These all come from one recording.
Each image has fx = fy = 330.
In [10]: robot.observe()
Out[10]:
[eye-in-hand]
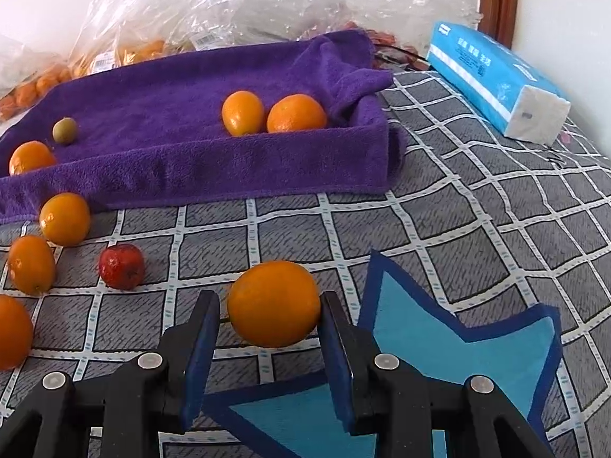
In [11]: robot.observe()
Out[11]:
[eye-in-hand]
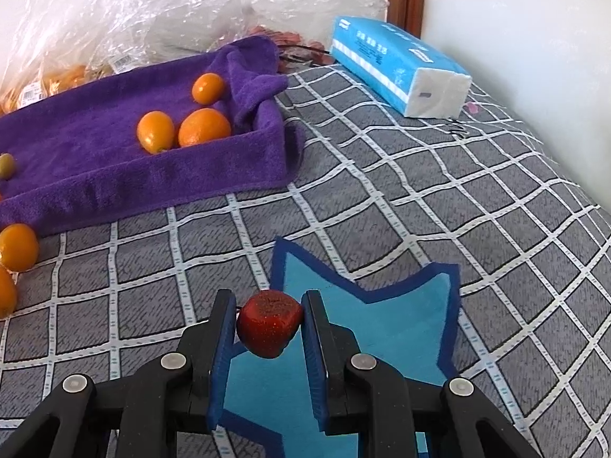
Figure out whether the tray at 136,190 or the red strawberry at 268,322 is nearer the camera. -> The red strawberry
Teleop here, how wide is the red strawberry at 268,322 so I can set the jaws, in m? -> Approximately 0.020 metres
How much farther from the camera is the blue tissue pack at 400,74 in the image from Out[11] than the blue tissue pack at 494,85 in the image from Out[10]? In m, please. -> 0.047 metres
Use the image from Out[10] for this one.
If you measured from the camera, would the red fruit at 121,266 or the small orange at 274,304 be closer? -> The small orange
